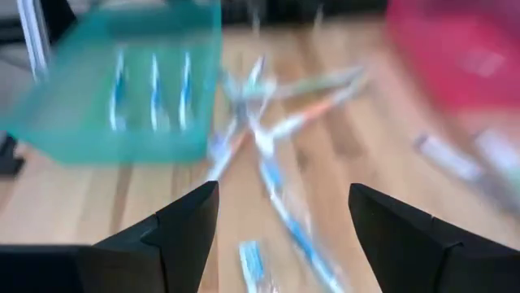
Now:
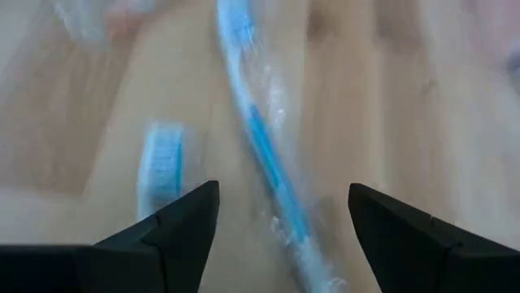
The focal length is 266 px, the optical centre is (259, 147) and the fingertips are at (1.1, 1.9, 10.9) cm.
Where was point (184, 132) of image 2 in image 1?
[256, 241]
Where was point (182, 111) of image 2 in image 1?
[252, 229]
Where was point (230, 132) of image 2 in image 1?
[278, 232]
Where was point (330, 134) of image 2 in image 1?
[329, 216]
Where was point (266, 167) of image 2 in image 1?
[303, 244]
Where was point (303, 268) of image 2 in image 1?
out of view
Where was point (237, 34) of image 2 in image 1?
[270, 178]
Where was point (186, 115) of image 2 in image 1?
[253, 231]
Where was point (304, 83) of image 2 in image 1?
[307, 193]
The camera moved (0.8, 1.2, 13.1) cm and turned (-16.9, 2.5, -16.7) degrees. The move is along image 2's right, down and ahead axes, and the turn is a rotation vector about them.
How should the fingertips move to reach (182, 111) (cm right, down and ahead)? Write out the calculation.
Match in image 1: (252, 229)
Lens distortion: small
With the camera's turn undone = (252, 229) rotated by (16.9, -2.5, 16.7) degrees = (230, 142)
Shift in x = 230 − 182 = 48 px
Pixels from centre = 230 − 259 = -29 px
Depth = (focal length × move right − pixels from centre × move ahead) / shift = (266 × 0.8 − (-29) × 13.1) / 48 = (212.8 − (-379.9)) / 48 = 592.7 / 48 = 12.3 cm
Right of the camera = (x − centre x) × depth / focal length = (182 − 259) × 12.3 / 266 = -3.6 cm
Down from the camera = (y − centre y) × depth / focal length = (111 − 147) × 12.3 / 266 = -1.7 cm
Offset = (right, down, depth) − fingertips = (-3.6, -1.7, 12.3) − (1.1, 1.9, 10.9) = (-4.7, -3.6, 1.4) cm
Between the fingers? no
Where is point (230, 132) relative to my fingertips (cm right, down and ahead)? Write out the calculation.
Match in image 1: (278, 232)
Lens distortion: small
With the camera's turn undone = (278, 232) rotated by (16.9, -2.5, 16.7) degrees = (253, 152)
Shift in x = 253 − 230 = 23 px
Pixels from centre = 253 − 259 = -6 px
Depth = (focal length × move right − pixels from centre × move ahead) / shift = (266 × 0.8 − (-6) × 13.1) / 23 = (212.8 − (-78.6)) / 23 = 291.4 / 23 = 12.7 cm
Right of the camera = (x − centre x) × depth / focal length = (230 − 259) × 12.7 / 266 = -1.4 cm
Down from the camera = (y − centre y) × depth / focal length = (132 − 147) × 12.7 / 266 = -0.7 cm
Offset = (right, down, depth) − fingertips = (-1.4, -0.7, 12.7) − (1.1, 1.9, 10.9) = (-2.5, -2.6, 1.8) cm
Between the fingers? no
